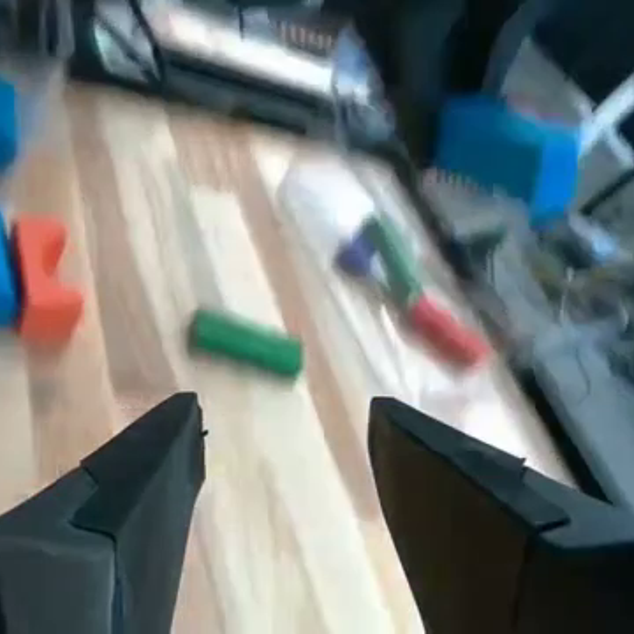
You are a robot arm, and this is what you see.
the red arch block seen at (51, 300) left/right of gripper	left
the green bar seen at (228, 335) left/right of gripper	left
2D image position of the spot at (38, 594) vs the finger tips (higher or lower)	lower
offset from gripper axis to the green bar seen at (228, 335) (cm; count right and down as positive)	(-1.5, 7.7)
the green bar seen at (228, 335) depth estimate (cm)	35.0
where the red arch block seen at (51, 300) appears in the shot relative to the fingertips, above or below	above
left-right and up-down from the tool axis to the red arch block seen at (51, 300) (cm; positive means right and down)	(-10.4, 3.7)
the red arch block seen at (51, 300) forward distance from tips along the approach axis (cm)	17.9
